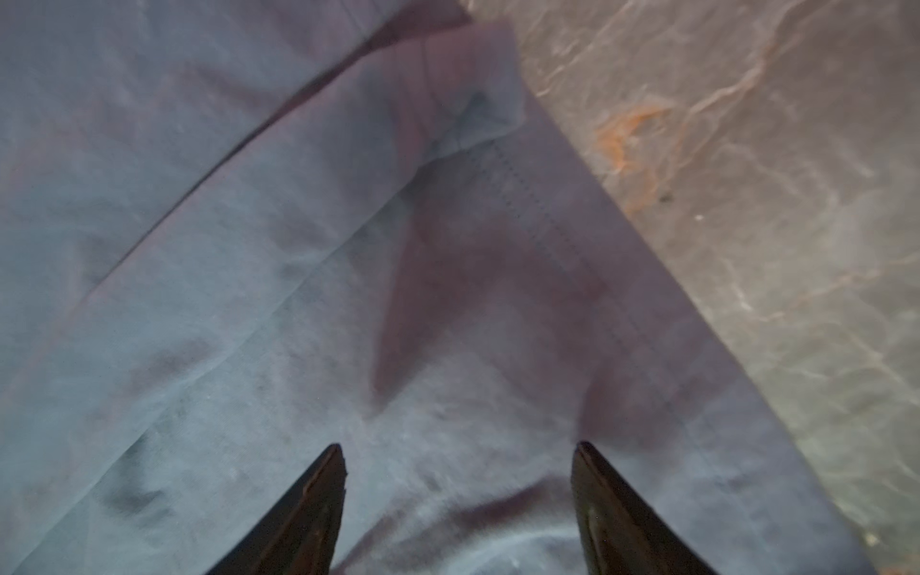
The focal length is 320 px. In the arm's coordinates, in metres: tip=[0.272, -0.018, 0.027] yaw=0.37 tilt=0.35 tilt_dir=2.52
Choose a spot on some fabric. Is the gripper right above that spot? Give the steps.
Fabric: pixel (295, 268)
Going straight down, the gripper lands at: (467, 428)
Gap right in the picture: about -0.056 m
Gap up in the picture: about 0.053 m
Picture right, in the arm's axes = (cos(yaw), sin(yaw)) = (cos(0.37), sin(0.37)) = (0.932, 0.362)
Picture up, in the arm's axes = (-sin(yaw), cos(yaw)) = (-0.362, 0.932)
Move = gap right * picture right + gap up * picture up = -0.056 * (0.932, 0.362) + 0.053 * (-0.362, 0.932) = (-0.071, 0.029) m
New position = tip + move = (0.272, -0.018) + (-0.071, 0.029) = (0.201, 0.011) m
Length of the move = sqrt((-0.071)^2 + 0.029^2) = 0.077 m
Lined up (within 0.02 m)? 0.077 >= 0.02, so no
